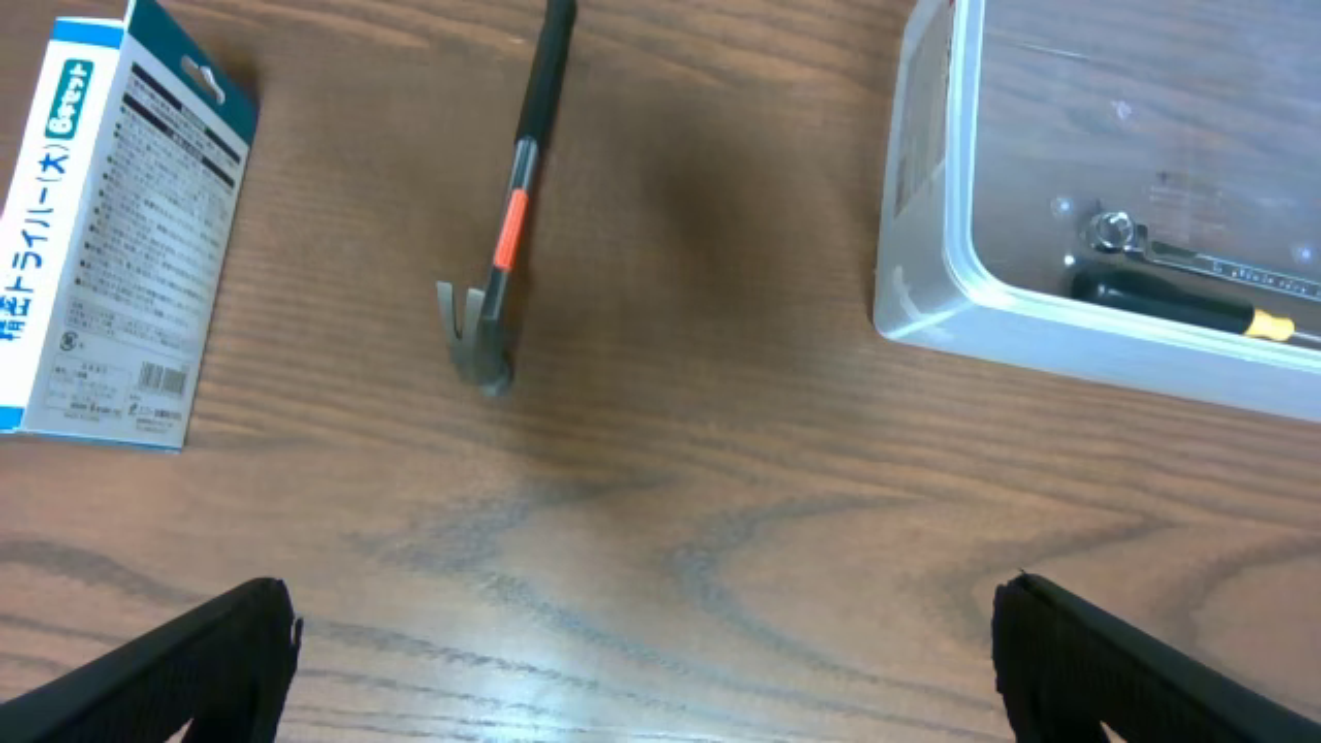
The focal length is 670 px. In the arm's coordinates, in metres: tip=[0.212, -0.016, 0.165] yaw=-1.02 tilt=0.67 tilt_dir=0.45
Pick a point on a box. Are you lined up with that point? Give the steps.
Box: at (120, 203)
Going straight down, the gripper lands at: (622, 546)
Gap right in the picture: about -0.169 m
Gap up in the picture: about 0.111 m
Picture right, in the arm's axes = (cos(yaw), sin(yaw)) = (cos(-1.02), sin(-1.02)) = (0.523, -0.852)
Picture up, in the arm's axes = (-sin(yaw), cos(yaw)) = (0.852, 0.523)
Move = gap right * picture right + gap up * picture up = -0.169 * (0.523, -0.852) + 0.111 * (0.852, 0.523) = (0.006, 0.202) m
Goal = tip + move = (0.212, -0.016) + (0.006, 0.202) = (0.218, 0.186) m
Length of the move = sqrt(0.006^2 + 0.202^2) = 0.202 m
Lined up (within 0.02 m)? 0.202 >= 0.02, so no
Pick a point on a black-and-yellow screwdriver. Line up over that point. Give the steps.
Black-and-yellow screwdriver: at (1140, 292)
Going straight down, the gripper lands at: (622, 546)
Gap right in the picture: about 0.231 m
Gap up in the picture: about 0.114 m
Picture right, in the arm's axes = (cos(yaw), sin(yaw)) = (cos(-1.02), sin(-1.02)) = (0.523, -0.852)
Picture up, in the arm's axes = (-sin(yaw), cos(yaw)) = (0.852, 0.523)
Move = gap right * picture right + gap up * picture up = 0.231 * (0.523, -0.852) + 0.114 * (0.852, 0.523) = (0.218, -0.137) m
Goal = tip + move = (0.212, -0.016) + (0.218, -0.137) = (0.430, -0.153) m
Length of the move = sqrt(0.218^2 + (-0.137)^2) = 0.257 m
Lined up to begin with (within 0.02 m)? 0.257 >= 0.02, so no
